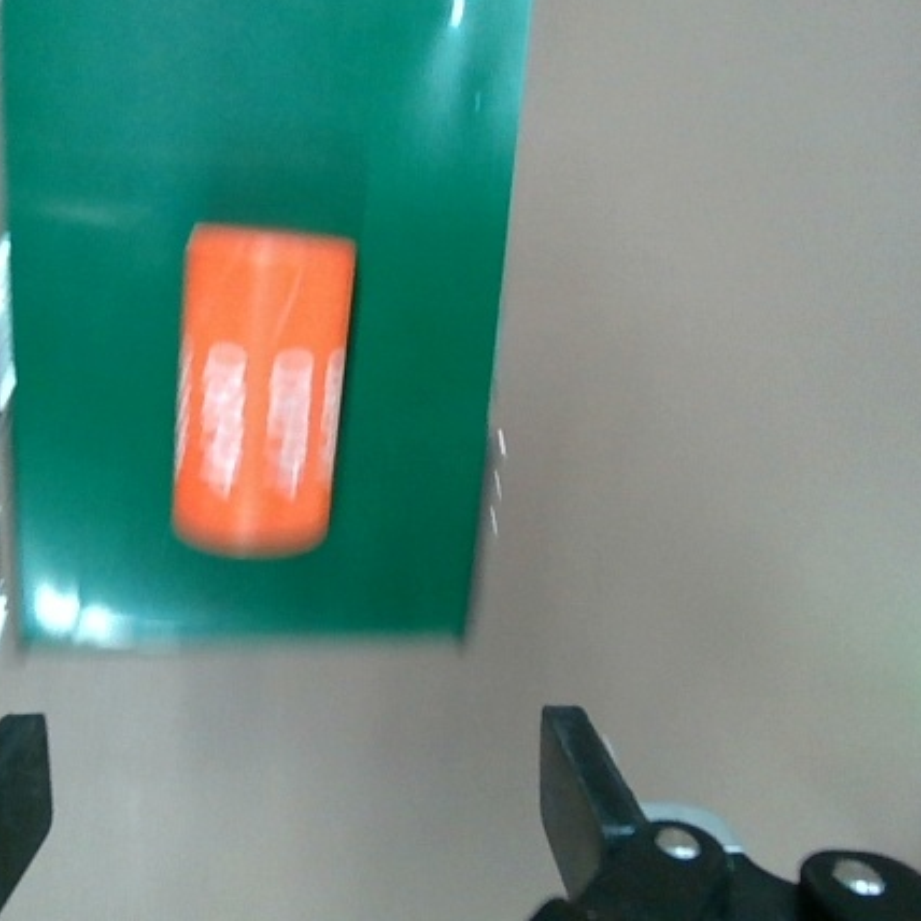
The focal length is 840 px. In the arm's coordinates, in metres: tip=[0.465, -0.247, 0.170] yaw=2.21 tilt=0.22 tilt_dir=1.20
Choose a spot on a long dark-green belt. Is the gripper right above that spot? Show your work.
Long dark-green belt: pixel (272, 82)
Where the gripper would land: (281, 530)
Offset right in the image ≈ 0.003 m
Offset up in the image ≈ 0.131 m
Image right, in the arm's axes = (cos(yaw), sin(yaw)) = (cos(2.21), sin(2.21)) = (-0.597, 0.803)
Image up, in the arm's axes = (-sin(yaw), cos(yaw)) = (-0.803, -0.597)
Move = offset right * image right + offset up * image up = 0.003 * (-0.597, 0.803) + 0.131 * (-0.803, -0.597) = (-0.107, -0.076) m
Goal = tip + move = (0.465, -0.247) + (-0.107, -0.076) = (0.358, -0.323) m
Distance to move = sqrt((-0.107)^2 + (-0.076)^2) = 0.131 m
Lined up (within 0.02 m)? 0.131 >= 0.02, so no
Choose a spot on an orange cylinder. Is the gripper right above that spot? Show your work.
Orange cylinder: pixel (267, 386)
Where the gripper would land: (281, 530)
Offset right in the image ≈ -0.003 m
Offset up in the image ≈ 0.047 m
Image right, in the arm's axes = (cos(yaw), sin(yaw)) = (cos(2.21), sin(2.21)) = (-0.597, 0.803)
Image up, in the arm's axes = (-sin(yaw), cos(yaw)) = (-0.803, -0.597)
Move = offset right * image right + offset up * image up = -0.003 * (-0.597, 0.803) + 0.047 * (-0.803, -0.597) = (-0.036, -0.030) m
Goal = tip + move = (0.465, -0.247) + (-0.036, -0.030) = (0.429, -0.277) m
Distance to move = sqrt((-0.036)^2 + (-0.030)^2) = 0.047 m
Lined up (within 0.02 m)? 0.047 >= 0.02, so no
